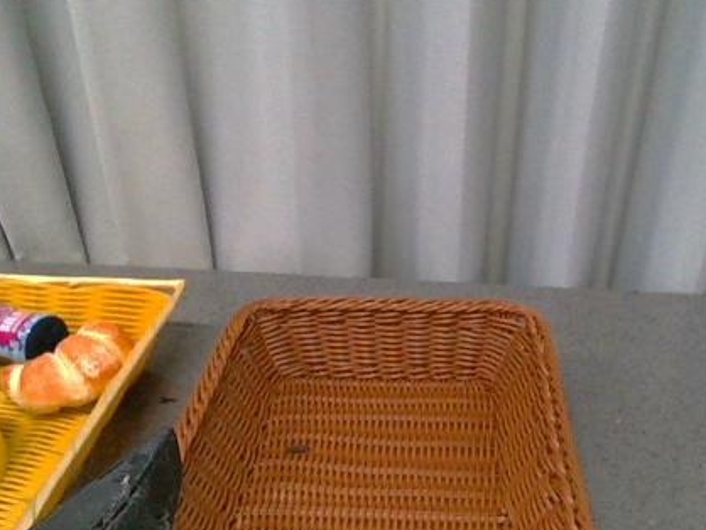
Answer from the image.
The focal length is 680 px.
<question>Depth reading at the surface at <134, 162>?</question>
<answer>Around 67.7 cm.</answer>
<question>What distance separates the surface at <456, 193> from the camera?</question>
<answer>It's roughly 66.4 cm from the lens.</answer>
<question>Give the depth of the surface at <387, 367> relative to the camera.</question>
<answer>Around 54.2 cm.</answer>
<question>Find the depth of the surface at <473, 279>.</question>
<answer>The depth is 72.2 cm.</answer>
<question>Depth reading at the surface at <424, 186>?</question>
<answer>Roughly 67.6 cm.</answer>
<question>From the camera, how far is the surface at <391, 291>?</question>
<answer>That's 69.9 cm.</answer>
